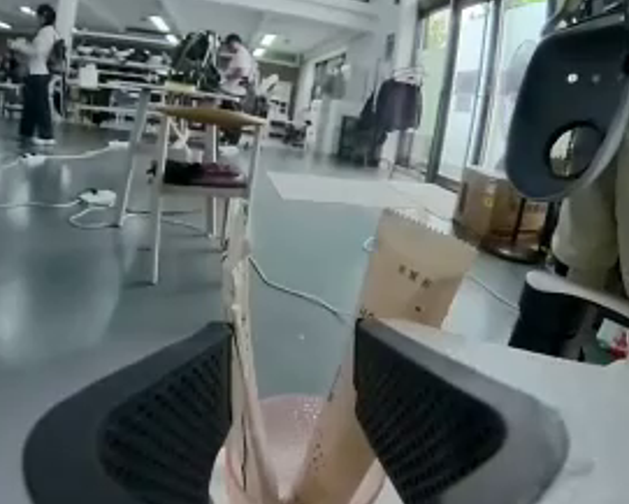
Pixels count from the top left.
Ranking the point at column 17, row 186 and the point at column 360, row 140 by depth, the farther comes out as the point at column 360, row 140.
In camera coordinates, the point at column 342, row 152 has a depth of 5.76 m.
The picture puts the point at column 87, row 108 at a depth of 4.34 m.
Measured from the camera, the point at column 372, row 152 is 5.02 m away.
